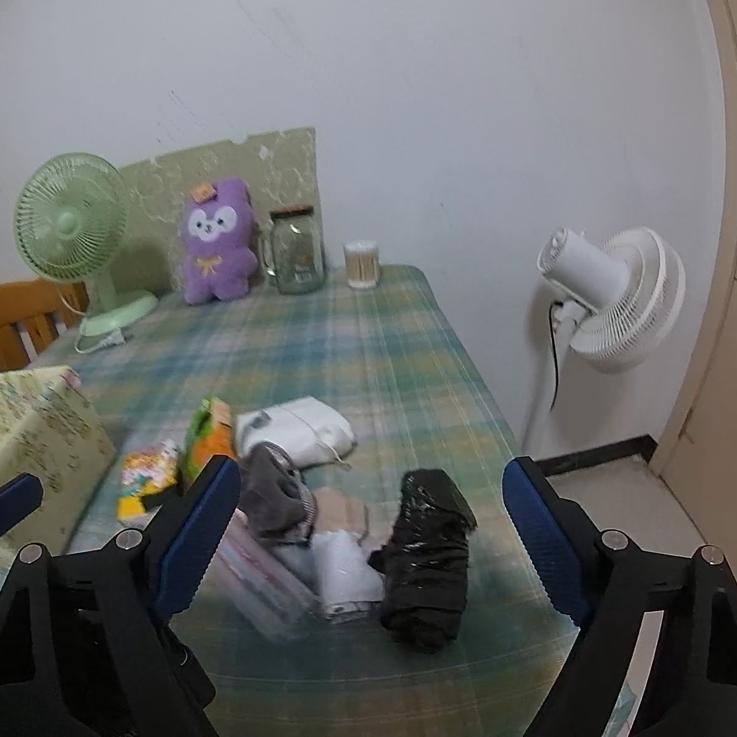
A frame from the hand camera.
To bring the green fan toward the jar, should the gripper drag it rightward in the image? yes
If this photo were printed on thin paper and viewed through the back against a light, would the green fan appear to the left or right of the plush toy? right
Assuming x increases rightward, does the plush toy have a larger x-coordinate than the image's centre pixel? no
